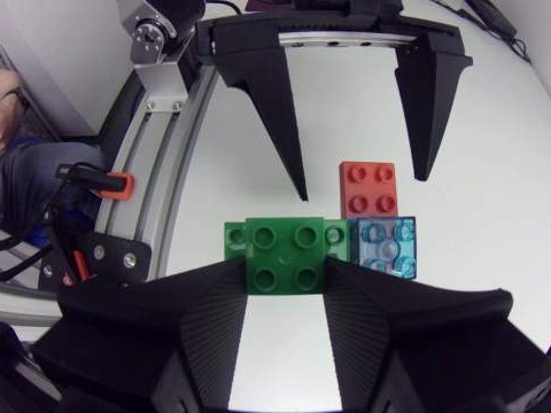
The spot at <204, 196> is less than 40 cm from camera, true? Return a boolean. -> True
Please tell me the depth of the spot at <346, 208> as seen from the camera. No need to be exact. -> Around 14 cm.
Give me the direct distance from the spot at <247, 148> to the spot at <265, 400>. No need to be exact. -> Roughly 28 cm.
